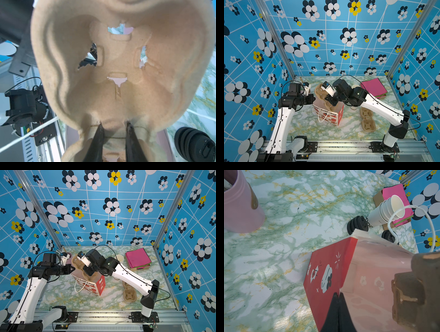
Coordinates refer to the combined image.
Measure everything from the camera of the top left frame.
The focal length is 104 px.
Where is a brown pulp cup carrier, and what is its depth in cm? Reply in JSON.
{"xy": [116, 51], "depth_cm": 10.6}
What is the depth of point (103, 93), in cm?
10.5
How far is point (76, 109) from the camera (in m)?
0.089
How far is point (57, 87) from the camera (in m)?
0.072
